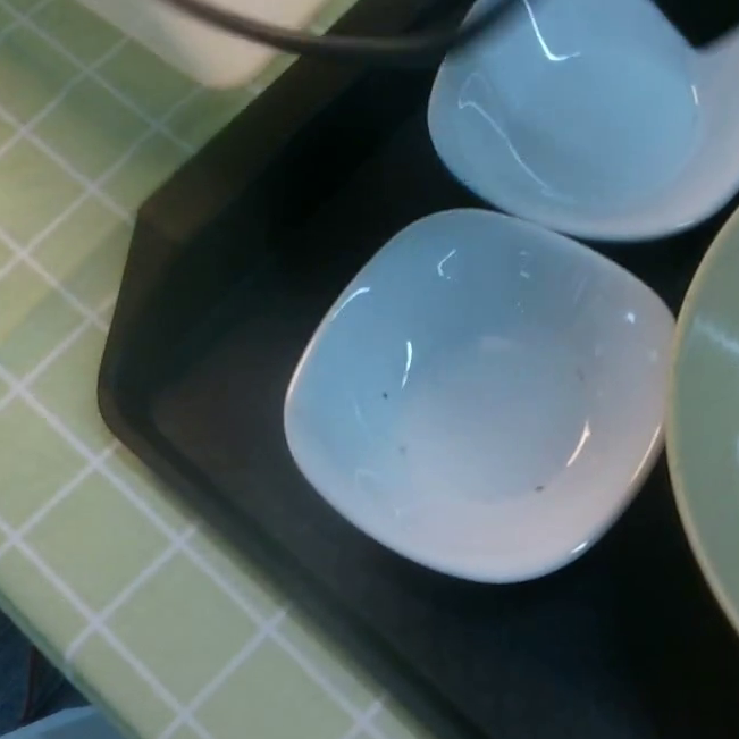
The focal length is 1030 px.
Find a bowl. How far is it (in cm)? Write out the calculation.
Pixel: (479, 383)
Opposite edges: (391, 548), (579, 244)
Size in pixels = √((579 - 391)² + (548 - 244)²) = 357 px
Real size ≈ 12.7 cm
Distance = focal length · real size / size in pixels = 1030 · 12.7 / 357 = 36.6 cm
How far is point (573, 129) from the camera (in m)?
0.418
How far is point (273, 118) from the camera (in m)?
0.407
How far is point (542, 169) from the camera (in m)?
0.413
